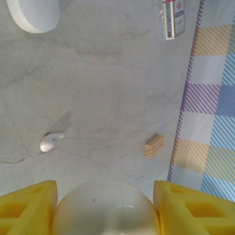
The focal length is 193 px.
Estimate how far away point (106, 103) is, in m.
0.287
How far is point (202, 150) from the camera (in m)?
0.565
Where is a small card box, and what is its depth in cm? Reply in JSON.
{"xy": [173, 18], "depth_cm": 37.7}
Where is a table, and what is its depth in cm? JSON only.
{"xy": [111, 83], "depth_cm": 28.8}
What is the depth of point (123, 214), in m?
0.073
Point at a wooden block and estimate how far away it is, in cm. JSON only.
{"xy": [153, 145], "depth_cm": 40.5}
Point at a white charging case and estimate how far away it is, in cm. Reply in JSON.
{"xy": [36, 13], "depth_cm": 16.0}
